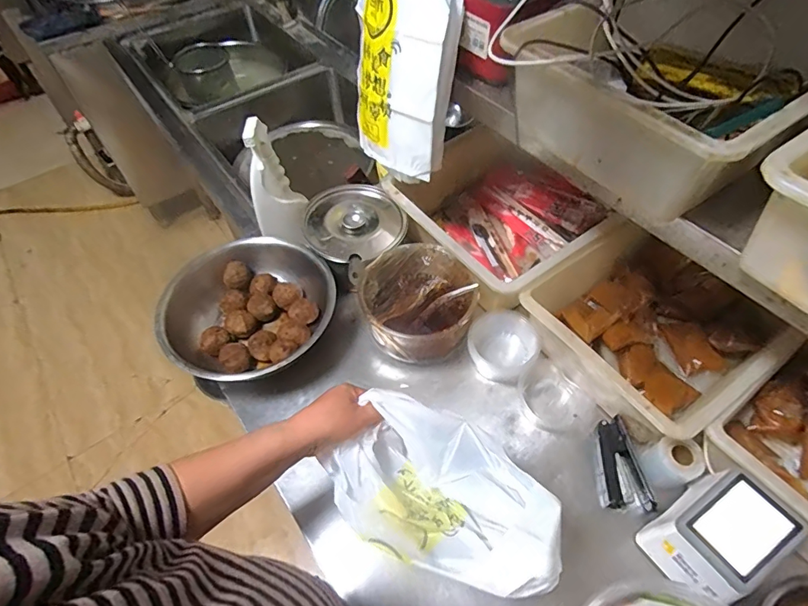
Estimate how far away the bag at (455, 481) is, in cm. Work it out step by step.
Endpoints: (320, 459), (559, 578)
Physical size ≈ 28.3 cm
Size in pixels = √((559 − 320)² + (578 − 459)²) = 267 px
Focal length ≈ 460 px
Depth = focal length × physical size / size in pixels = 460 × 28.3 / 267 = 48.8 cm
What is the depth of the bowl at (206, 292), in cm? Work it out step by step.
Endpoints: (155, 310), (334, 310)
Physical size ≈ 28.5 cm
Size in pixels = 334 − 155 = 179 px
Depth = focal length × physical size / size in pixels = 460 × 28.5 / 179 = 73.2 cm
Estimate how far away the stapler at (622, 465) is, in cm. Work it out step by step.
Endpoints: (605, 420), (642, 512)
Physical size ≈ 13.1 cm
Size in pixels = √((642 − 605)² + (512 − 420)²) = 99 px
Depth = focal length × physical size / size in pixels = 460 × 13.1 / 99 = 60.9 cm
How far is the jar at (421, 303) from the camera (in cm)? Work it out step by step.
Endpoints: (356, 298), (479, 298)
Physical size ≈ 19.4 cm
Size in pixels = 479 − 356 = 123 px
Depth = focal length × physical size / size in pixels = 460 × 19.4 / 123 = 72.6 cm
